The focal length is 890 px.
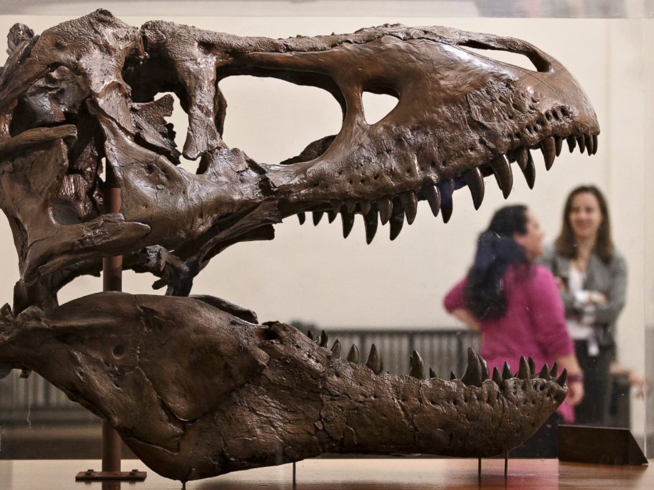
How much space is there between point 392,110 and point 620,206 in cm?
182

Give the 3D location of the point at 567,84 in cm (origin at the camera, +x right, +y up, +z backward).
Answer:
(63, 42, -234)

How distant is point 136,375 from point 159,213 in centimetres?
41

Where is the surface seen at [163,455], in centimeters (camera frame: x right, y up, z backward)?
(-40, -52, -220)

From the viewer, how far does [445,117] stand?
2229mm

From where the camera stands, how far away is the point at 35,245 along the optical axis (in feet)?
7.27

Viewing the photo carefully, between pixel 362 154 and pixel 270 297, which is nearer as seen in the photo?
pixel 362 154

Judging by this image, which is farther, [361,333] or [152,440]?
[361,333]

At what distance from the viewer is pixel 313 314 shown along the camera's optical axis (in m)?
3.63

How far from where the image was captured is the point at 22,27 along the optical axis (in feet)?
8.30

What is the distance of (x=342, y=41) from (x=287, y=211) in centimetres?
51

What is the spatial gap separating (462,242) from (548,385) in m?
1.48

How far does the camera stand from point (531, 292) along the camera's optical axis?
12.1 ft

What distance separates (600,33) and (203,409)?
8.25 ft

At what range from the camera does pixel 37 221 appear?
2.24 m

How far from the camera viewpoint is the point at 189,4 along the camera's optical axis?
3.78 meters

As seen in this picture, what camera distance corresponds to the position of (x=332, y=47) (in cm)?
240

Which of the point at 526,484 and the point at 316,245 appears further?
the point at 316,245

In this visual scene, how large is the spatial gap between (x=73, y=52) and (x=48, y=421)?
189cm

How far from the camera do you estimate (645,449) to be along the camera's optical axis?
12.5 ft

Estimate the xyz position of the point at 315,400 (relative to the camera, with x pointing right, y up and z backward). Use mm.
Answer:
(-28, -379, -2170)
